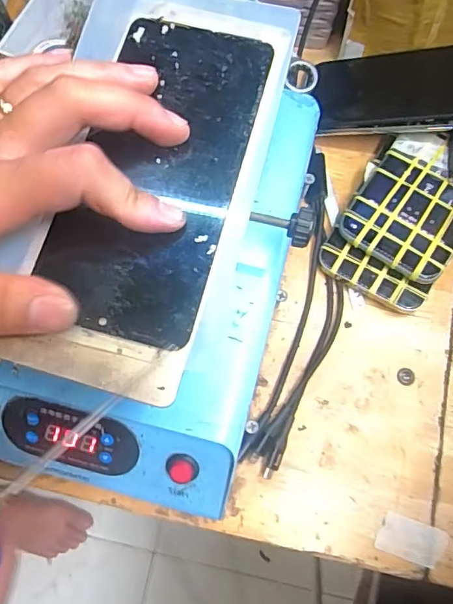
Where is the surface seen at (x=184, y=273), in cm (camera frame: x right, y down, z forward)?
(-1.8, -1.2, 20.3)

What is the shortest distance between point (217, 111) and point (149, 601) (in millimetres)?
938

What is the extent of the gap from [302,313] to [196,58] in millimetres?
177

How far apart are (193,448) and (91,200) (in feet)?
0.44

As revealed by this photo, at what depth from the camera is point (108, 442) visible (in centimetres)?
25.5

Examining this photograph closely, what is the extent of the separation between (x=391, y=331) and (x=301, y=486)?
0.12 m

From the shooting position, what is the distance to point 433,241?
319 mm

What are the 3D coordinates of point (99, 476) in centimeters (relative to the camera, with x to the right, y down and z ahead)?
(-6.9, 9.5, 26.5)

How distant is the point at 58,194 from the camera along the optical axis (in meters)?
0.19

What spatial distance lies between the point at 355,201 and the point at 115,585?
87.7 cm

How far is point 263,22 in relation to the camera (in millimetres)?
238

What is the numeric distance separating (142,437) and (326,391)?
0.13 m

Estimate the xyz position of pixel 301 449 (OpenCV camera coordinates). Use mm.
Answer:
(48, 95, 311)

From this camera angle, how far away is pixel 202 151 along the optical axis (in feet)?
0.72

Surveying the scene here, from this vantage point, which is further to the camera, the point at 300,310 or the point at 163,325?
the point at 300,310

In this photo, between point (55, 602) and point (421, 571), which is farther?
point (55, 602)

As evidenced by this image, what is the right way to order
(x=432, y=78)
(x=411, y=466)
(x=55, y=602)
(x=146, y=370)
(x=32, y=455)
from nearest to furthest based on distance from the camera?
(x=146, y=370)
(x=32, y=455)
(x=411, y=466)
(x=432, y=78)
(x=55, y=602)

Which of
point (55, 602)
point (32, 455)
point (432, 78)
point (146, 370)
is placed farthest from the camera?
point (55, 602)

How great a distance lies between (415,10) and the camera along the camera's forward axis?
0.32 meters

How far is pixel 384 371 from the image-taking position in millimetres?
323

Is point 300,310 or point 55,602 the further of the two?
point 55,602

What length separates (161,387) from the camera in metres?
0.19

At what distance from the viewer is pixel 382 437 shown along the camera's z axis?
31.0 centimetres
